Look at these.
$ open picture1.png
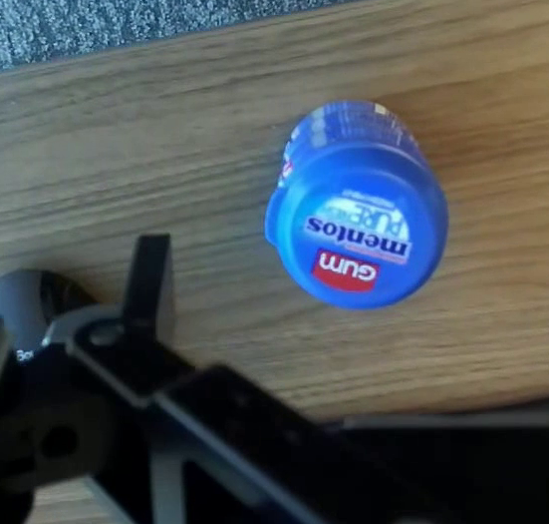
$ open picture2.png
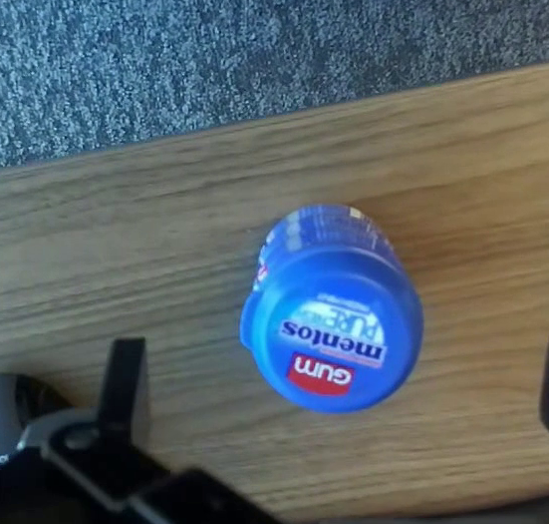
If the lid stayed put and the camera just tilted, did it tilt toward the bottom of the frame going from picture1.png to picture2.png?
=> no
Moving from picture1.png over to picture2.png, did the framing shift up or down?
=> up
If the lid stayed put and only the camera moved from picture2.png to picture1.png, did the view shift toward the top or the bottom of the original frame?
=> the bottom
